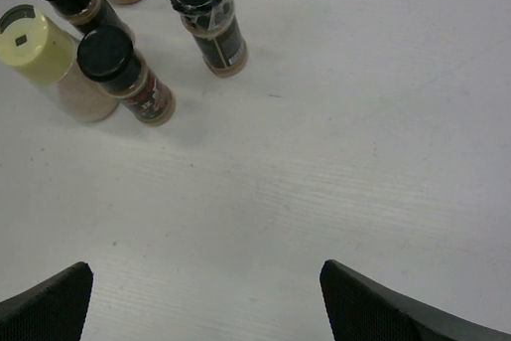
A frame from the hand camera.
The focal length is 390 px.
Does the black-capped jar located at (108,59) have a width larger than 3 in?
nope

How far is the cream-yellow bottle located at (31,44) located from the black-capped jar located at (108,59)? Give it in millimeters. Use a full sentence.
A string stretched from the cream-yellow bottle located at (31,44) to the black-capped jar located at (108,59) would measure 62 mm.

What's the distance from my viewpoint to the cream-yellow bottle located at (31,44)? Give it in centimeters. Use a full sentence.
The cream-yellow bottle located at (31,44) lies at roughly 27.1 cm from the camera.

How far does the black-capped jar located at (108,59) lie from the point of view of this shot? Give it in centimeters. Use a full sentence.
The camera sees the black-capped jar located at (108,59) at a depth of 25.8 cm.

